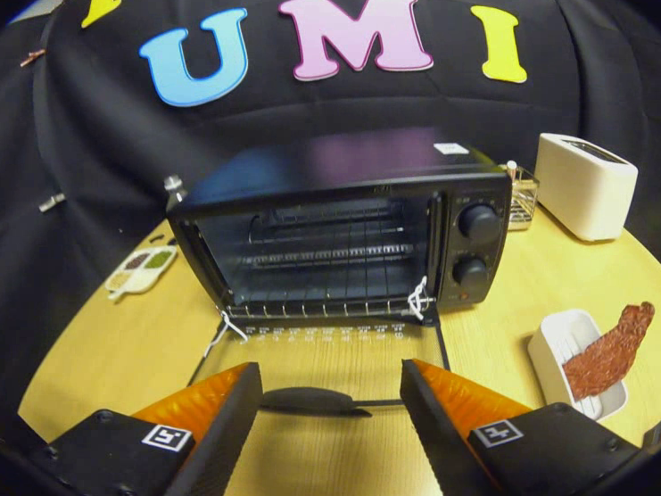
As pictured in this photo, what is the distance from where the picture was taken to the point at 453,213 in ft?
0.765

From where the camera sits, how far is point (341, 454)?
19.9 cm

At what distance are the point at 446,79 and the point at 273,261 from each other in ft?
2.157

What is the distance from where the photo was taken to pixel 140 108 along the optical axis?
609 mm

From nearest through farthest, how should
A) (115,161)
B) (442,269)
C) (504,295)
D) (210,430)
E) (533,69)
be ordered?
(210,430) → (442,269) → (504,295) → (533,69) → (115,161)

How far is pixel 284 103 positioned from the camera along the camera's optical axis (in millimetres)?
642

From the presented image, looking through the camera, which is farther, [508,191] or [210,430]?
[508,191]

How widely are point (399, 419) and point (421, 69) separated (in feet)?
2.593

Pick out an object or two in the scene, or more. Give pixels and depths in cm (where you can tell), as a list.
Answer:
- toaster oven (337,228)
- sticker (450,149): 28.1 cm

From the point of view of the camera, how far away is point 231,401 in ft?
0.324

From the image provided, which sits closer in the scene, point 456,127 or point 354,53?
point 354,53

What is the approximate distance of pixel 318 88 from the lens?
24.29 inches

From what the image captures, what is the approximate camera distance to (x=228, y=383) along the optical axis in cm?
11.6

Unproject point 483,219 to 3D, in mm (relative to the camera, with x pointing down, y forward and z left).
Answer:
(-27, 224, -129)

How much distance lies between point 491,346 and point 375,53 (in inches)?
28.51

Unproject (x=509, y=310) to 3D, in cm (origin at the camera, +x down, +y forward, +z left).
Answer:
(9.0, 30.9, -22.4)

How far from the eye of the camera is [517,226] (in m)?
0.438

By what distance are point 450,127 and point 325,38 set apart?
1.357 ft
